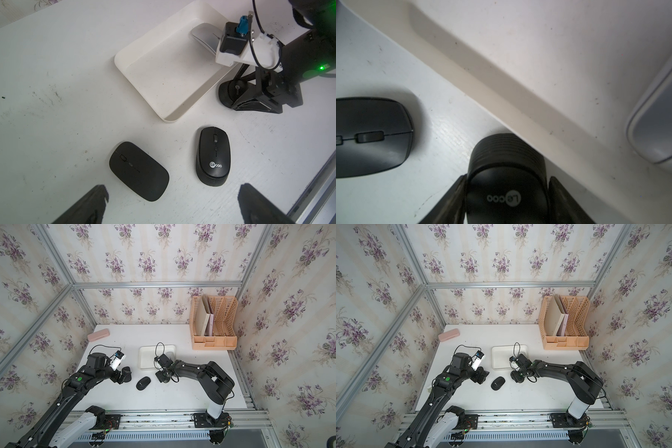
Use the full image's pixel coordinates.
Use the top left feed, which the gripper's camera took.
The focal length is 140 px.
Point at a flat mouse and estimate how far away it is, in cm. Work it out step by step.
Location: (138, 171)
Edges: (114, 151), (164, 191)
Size in pixels = sqrt((164 - 114)**2 + (191 - 151)**2) = 64 px
True size ~ 11.0 cm
Depth = focal length * true size / size in pixels = 140 * 11.0 / 64 = 24.1 cm
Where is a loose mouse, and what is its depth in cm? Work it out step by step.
Location: (213, 157)
Edges: (196, 154), (230, 158)
Size in pixels = sqrt((230 - 196)**2 + (158 - 154)**2) = 34 px
True size ~ 6.0 cm
Depth = focal length * true size / size in pixels = 140 * 6.0 / 34 = 24.7 cm
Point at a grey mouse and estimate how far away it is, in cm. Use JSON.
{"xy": [206, 37], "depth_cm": 35.9}
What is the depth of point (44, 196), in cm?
24.2
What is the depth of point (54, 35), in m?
0.355
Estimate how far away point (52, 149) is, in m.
0.267
